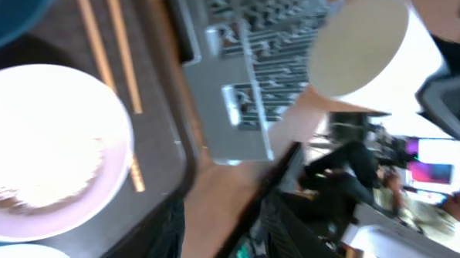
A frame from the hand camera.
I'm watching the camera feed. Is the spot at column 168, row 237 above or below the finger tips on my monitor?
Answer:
below
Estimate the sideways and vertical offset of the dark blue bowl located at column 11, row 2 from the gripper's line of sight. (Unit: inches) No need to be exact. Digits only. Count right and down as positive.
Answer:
(-6, -3)
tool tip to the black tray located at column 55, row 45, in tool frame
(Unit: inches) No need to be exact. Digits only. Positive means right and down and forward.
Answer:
(-6, -1, +6)
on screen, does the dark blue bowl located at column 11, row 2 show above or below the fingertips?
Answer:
above
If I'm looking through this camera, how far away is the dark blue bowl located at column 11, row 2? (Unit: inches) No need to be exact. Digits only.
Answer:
7
